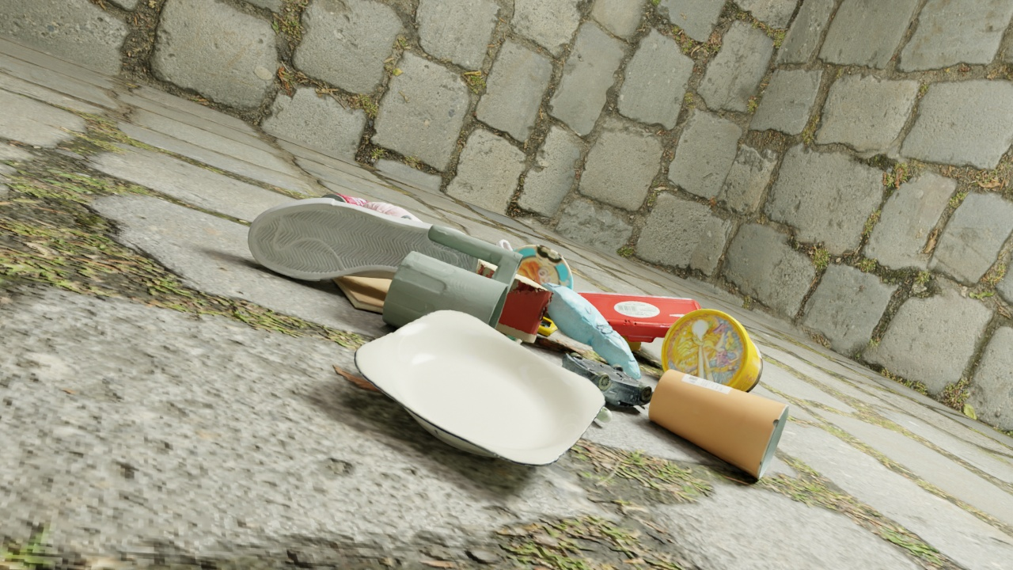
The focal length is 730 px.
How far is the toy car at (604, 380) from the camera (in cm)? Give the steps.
Edges: (564, 355), (645, 405)
True size ≈ 10.0 cm
Size in the image = √((645 − 564)² + (405 − 355)²) = 95 px
Depth = focal length × true size ÷ size in the image = 730 × 10.0 ÷ 95 = 76.8 cm
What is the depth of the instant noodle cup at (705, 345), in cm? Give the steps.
Edges: (664, 336), (762, 363)
True size ≈ 13.9 cm
Size in the image = √((762 − 664)² + (363 − 336)²) = 102 px
Depth = focal length × true size ÷ size in the image = 730 × 13.9 ÷ 102 = 99.5 cm
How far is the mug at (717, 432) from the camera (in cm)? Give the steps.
Edges: (652, 396), (777, 445)
True size ≈ 13.6 cm
Size in the image = √((777 − 652)² + (445 − 396)²) = 134 px
Depth = focal length × true size ÷ size in the image = 730 × 13.6 ÷ 134 = 74.1 cm
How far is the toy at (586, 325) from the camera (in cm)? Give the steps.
Edges: (548, 303), (640, 375)
True size ≈ 14.8 cm
Size in the image = √((640 − 548)² + (375 − 303)²) = 117 px
Depth = focal length × true size ÷ size in the image = 730 × 14.8 ÷ 117 = 92.3 cm
